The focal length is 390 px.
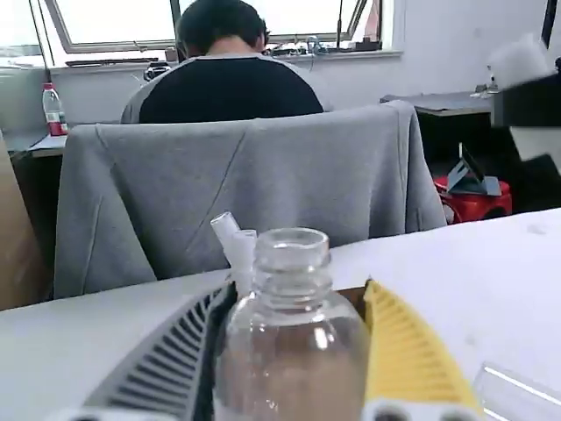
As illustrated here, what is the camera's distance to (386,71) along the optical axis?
2.358 m

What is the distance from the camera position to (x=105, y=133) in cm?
49.2

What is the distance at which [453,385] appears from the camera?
0.079 meters

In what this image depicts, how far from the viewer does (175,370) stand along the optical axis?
85mm

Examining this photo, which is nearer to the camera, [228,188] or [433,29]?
[228,188]

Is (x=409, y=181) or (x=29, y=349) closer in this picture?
(x=29, y=349)

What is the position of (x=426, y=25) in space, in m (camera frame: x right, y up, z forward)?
(0.836, 1.076, 2.304)

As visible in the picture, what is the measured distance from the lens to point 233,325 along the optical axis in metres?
0.102

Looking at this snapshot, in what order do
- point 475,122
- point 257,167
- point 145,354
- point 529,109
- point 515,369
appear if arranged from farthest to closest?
point 475,122 → point 257,167 → point 515,369 → point 529,109 → point 145,354

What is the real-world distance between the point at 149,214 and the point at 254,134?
17.9 cm

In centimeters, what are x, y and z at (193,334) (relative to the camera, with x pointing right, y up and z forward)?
(-2.1, -3.0, 9.5)

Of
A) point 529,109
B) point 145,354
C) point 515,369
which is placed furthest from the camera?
point 515,369

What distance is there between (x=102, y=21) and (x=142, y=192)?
204.7 cm

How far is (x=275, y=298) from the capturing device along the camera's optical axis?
98 millimetres

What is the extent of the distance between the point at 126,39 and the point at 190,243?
2026 millimetres

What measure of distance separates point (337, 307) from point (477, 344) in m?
0.298

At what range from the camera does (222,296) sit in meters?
0.109

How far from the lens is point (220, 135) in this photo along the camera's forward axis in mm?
505

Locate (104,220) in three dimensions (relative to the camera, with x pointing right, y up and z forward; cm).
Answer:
(-23.4, -1.2, 52.3)

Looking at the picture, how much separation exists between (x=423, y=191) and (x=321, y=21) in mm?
1972

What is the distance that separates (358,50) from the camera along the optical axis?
7.574 ft

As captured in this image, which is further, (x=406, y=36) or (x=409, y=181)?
(x=406, y=36)

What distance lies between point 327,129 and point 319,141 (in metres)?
0.019
